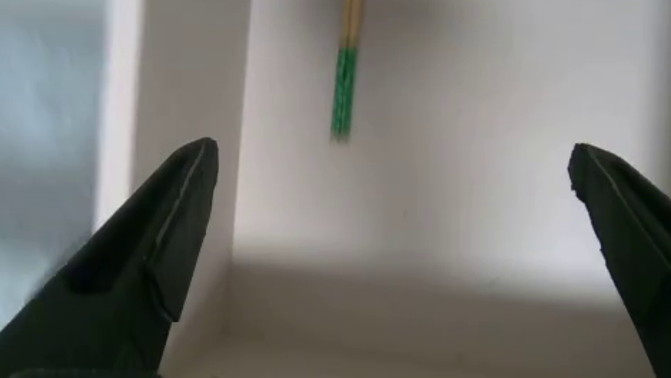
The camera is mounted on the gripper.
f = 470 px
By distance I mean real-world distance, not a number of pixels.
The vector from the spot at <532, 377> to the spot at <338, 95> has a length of 10 in.
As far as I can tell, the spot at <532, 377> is 13 in from the camera.
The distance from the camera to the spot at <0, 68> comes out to 31 in.
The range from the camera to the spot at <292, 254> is 14 in.
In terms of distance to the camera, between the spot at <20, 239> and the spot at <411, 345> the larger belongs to the spot at <20, 239>.
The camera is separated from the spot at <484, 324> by 13 in.
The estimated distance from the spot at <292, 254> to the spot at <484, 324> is 6 in.
